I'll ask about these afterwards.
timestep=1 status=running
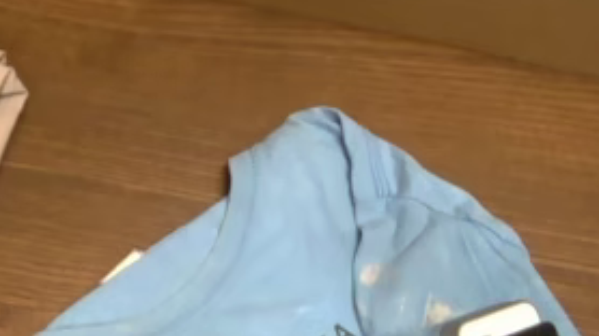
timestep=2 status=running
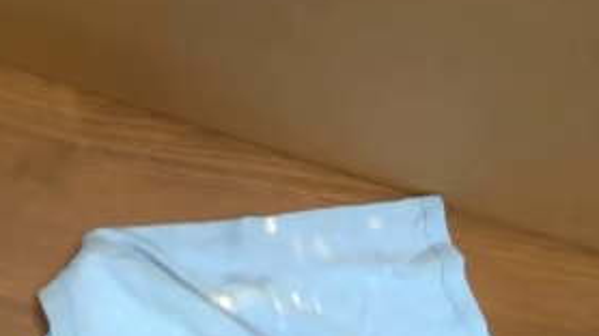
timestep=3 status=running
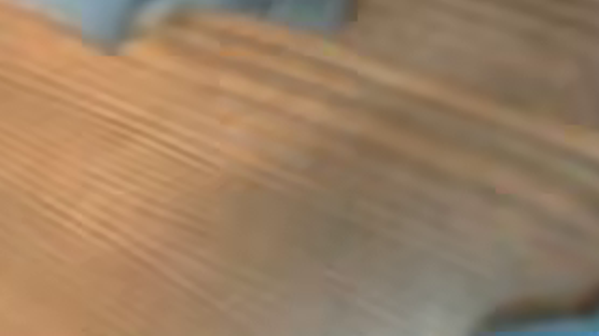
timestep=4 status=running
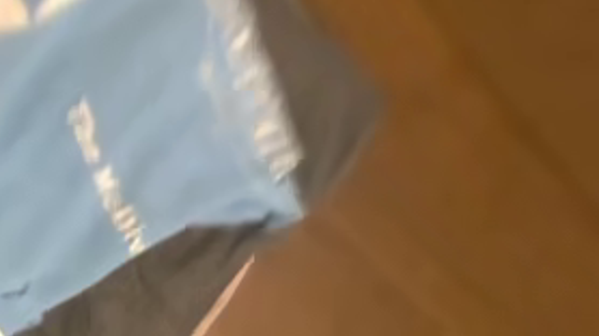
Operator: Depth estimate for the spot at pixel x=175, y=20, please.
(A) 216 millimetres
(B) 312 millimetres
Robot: (A)
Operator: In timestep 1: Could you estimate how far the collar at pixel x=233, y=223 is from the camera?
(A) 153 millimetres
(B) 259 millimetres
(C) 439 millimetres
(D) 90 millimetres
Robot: (C)
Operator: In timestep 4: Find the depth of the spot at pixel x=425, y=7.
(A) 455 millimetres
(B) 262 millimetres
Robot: (A)
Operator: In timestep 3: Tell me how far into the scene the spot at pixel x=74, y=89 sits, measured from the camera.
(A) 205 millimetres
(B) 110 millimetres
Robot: (A)
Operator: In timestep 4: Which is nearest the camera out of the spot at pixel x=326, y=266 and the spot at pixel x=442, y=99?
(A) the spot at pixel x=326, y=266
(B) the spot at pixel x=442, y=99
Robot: (A)
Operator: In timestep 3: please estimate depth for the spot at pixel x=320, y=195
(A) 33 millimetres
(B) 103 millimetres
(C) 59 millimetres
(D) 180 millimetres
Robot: (D)
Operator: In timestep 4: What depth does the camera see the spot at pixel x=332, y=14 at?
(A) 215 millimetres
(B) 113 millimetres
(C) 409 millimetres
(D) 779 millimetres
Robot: (C)
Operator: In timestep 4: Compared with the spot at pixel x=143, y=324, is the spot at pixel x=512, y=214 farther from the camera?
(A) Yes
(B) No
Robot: (A)
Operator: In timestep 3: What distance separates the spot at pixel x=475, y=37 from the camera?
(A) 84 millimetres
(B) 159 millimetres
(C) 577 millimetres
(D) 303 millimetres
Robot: (B)
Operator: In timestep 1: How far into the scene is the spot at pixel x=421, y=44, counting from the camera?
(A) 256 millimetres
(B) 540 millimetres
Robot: (B)
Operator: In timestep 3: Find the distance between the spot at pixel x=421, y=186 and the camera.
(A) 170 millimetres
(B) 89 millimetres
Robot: (A)
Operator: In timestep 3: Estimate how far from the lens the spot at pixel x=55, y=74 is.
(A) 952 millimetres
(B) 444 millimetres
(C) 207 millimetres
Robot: (C)
